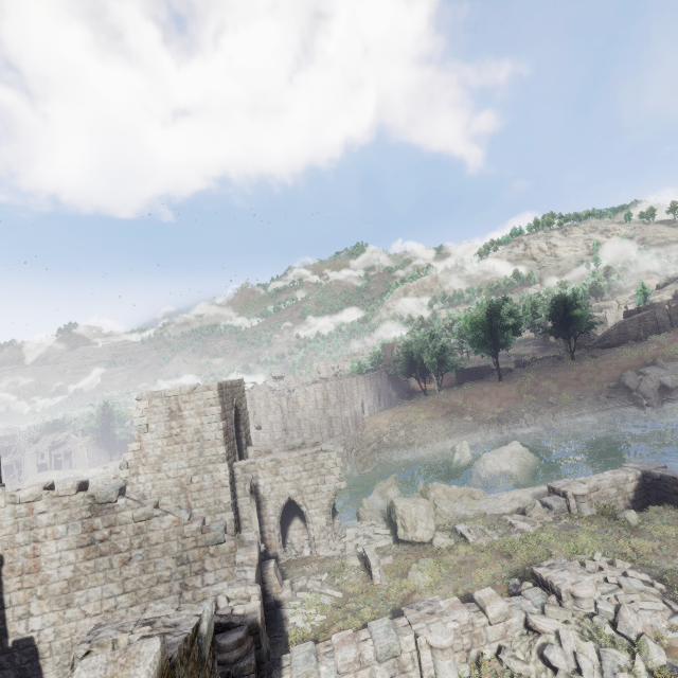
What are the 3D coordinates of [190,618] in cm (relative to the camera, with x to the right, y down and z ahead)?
(-212, 398, 484)

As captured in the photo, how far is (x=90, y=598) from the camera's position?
39.7 ft

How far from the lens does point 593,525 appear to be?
14312 millimetres

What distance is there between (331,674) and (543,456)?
29435 mm

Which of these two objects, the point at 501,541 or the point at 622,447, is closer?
the point at 501,541

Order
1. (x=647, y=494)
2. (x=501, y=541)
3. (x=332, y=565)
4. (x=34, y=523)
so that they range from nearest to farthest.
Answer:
(x=34, y=523), (x=501, y=541), (x=332, y=565), (x=647, y=494)

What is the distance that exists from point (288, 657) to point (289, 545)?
38.9ft

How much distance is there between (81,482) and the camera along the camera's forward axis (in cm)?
1268

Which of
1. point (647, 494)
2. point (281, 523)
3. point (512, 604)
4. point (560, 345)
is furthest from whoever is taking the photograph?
point (560, 345)

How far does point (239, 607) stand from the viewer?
9.02 m

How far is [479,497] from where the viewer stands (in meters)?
22.5

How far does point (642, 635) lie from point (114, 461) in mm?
83746

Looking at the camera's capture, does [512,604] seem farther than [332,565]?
No

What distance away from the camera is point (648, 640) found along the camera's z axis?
8.78 metres

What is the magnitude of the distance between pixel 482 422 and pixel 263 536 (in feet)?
108

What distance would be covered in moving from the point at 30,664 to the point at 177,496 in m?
6.96

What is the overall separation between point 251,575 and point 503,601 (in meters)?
7.94

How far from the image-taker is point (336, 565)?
1605cm

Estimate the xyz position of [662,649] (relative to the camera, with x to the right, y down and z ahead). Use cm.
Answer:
(818, 786, 857)

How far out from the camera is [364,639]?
31.1 feet

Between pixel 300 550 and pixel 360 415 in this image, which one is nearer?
pixel 300 550

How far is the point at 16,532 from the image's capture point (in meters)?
11.9

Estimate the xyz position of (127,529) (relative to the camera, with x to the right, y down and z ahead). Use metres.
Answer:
(-7.84, 7.05, 12.57)
